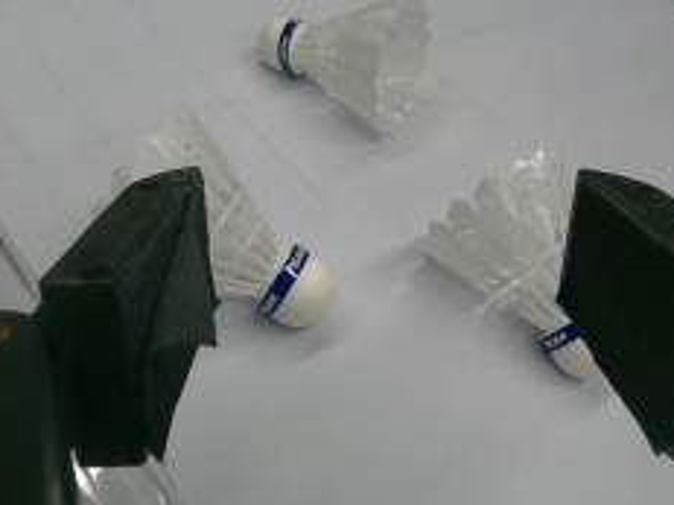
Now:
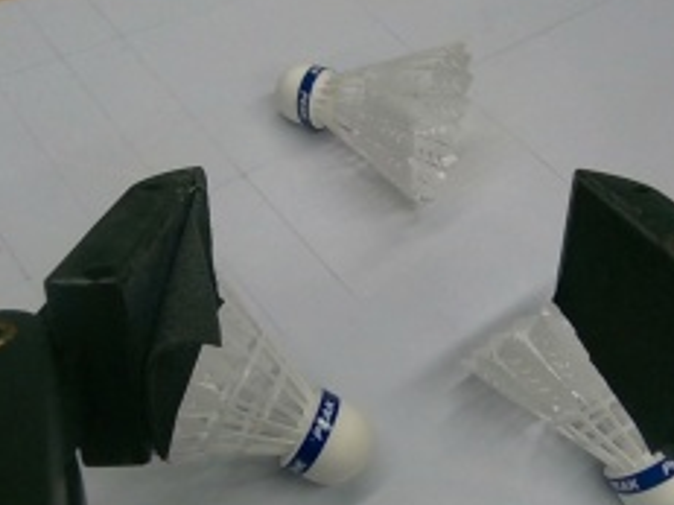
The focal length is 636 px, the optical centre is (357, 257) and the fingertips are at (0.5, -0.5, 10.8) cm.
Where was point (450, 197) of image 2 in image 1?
[411, 135]
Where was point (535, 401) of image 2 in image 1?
[478, 264]
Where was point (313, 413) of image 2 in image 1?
[283, 260]
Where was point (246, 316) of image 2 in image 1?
[227, 176]
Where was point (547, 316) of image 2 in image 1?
[490, 183]
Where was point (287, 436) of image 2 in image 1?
[259, 282]
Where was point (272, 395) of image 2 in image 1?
[246, 244]
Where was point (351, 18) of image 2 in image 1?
[326, 2]
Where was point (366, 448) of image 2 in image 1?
[330, 295]
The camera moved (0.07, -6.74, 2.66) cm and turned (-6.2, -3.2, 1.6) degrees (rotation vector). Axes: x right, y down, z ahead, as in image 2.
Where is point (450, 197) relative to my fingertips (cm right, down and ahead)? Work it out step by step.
Match in image 1: (411, 135)
Lens distortion: small
Without the rotation = (411, 135) rotated by (6.2, 3.2, -1.6) degrees = (444, 59)
Shift in y = 59 - 197 = -138 px
Pixels from centre = 59 - 257 = -198 px
Depth = (focal length * move down - pixels from centre * move ahead) / shift = (636 * (-6.74) - (-198) * 2.66) / (-138) = (-4286.64 - (-526.68)) / (-138) = -3759.96 / (-138) = 27.2 cm
Right of the camera = (x - centre x) * depth / focal length = (450 - 357) * 27.2 / 636 = 4.0 cm
Down from the camera = (y - centre y) * depth / focal length = (197 - 257) * 27.2 / 636 = -2.6 cm
Offset = (right, down, depth) - fingertips = (4.0, -2.6, 27.2) - (0.5, -0.5, 10.8) = (3.5, -2.1, 16.4) cm
Between the fingers? no
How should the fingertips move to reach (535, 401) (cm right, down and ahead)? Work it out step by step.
Match in image 1: (478, 264)
Lens distortion: small
Without the rotation = (478, 264) rotated by (6.2, 3.2, -1.6) degrees = (515, 191)
Shift in y = 191 - 401 = -210 px
Pixels from centre = 191 - 257 = -66 px
Depth = (focal length * move down - pixels from centre * move ahead) / shift = (636 * (-6.74) - (-66) * 2.66) / (-210) = (-4286.64 - (-175.56)) / (-210) = -4111.08 / (-210) = 19.6 cm
Right of the camera = (x - centre x) * depth / focal length = (535 - 357) * 19.6 / 636 = 5.5 cm
Down from the camera = (y - centre y) * depth / focal length = (401 - 257) * 19.6 / 636 = 4.4 cm
Offset = (right, down, depth) - fingertips = (5.5, 4.4, 19.6) - (0.5, -0.5, 10.8) = (5.0, 4.9, 8.8) cm
Between the fingers? no
